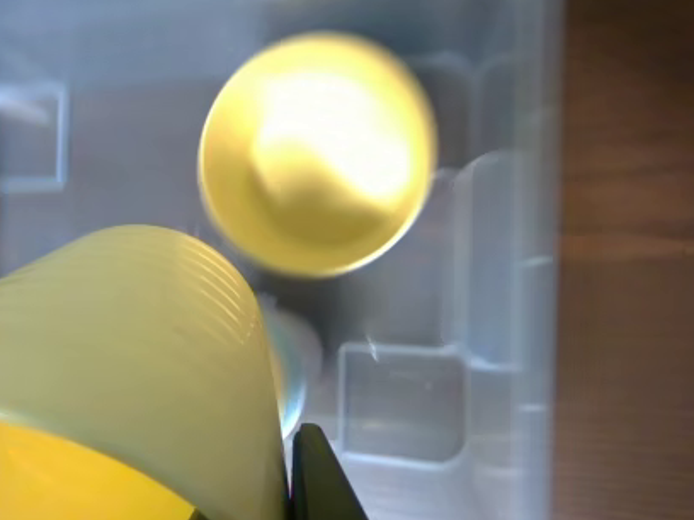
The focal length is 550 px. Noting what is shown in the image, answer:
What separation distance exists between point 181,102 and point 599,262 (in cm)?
27.1

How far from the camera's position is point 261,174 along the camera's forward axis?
314mm

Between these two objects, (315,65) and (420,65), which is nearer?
(315,65)

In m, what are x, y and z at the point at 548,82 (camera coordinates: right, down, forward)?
(0.112, -0.100, 0.327)

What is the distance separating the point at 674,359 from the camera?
0.315 meters

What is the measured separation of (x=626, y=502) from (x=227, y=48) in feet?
1.105

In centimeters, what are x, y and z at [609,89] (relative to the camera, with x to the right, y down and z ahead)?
(14.2, -9.3, 32.2)

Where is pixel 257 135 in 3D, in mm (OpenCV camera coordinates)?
(-49, -68, 300)

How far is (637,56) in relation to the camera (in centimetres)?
32.0

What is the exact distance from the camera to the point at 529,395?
12.83 inches

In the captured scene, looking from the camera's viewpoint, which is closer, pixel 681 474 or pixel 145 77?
pixel 681 474

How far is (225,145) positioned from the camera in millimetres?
288

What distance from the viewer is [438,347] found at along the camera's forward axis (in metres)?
0.333

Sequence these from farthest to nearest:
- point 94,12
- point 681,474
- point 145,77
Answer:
point 145,77
point 681,474
point 94,12

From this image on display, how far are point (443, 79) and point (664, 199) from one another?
0.444 ft

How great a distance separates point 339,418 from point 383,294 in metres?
0.081

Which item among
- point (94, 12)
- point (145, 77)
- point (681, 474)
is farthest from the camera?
point (145, 77)

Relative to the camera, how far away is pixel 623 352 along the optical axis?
12.55 inches

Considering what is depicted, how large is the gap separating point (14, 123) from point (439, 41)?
30.6 centimetres

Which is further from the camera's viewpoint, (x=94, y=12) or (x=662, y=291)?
(x=662, y=291)

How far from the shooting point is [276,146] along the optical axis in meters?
0.309

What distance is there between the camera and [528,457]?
0.325 meters

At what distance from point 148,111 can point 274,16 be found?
0.134m
